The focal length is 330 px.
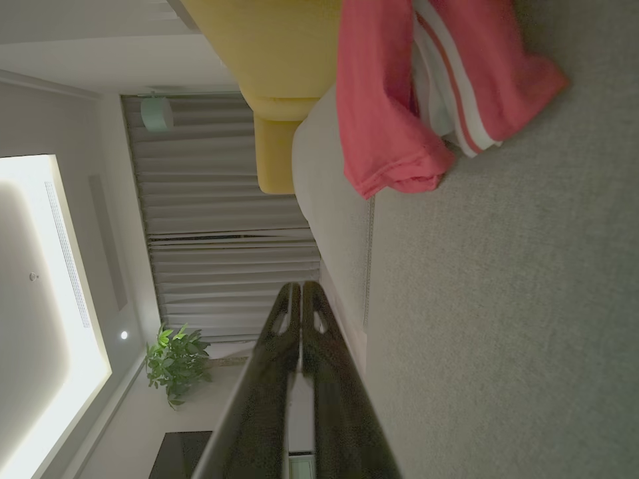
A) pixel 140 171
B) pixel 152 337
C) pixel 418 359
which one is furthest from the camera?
pixel 152 337

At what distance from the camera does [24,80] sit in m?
2.159

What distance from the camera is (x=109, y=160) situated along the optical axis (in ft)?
11.082

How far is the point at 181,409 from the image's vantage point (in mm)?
3010

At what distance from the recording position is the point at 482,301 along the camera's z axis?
0.593 feet

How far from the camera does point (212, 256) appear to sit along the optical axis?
150.21 inches

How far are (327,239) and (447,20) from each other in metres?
0.673

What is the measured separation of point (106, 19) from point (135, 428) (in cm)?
312.9

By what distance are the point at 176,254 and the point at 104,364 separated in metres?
1.386

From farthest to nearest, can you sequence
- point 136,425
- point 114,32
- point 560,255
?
point 136,425, point 114,32, point 560,255

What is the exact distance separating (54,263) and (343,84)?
3363 mm

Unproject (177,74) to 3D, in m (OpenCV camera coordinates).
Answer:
(-1.050, -1.216, 2.431)

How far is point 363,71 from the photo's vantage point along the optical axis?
19.4 cm

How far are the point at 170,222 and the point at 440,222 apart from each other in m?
3.877

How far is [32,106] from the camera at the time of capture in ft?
7.851

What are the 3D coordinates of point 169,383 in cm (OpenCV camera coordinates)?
(-153.2, 147.0, 313.5)

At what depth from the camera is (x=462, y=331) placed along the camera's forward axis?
0.196m

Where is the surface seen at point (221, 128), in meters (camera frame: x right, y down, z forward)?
(-1.032, -1.166, 3.465)

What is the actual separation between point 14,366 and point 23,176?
144.5 centimetres

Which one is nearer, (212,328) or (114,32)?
(114,32)

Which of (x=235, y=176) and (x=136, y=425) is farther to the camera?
(x=235, y=176)

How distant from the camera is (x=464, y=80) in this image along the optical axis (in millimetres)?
162

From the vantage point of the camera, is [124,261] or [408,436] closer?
[408,436]
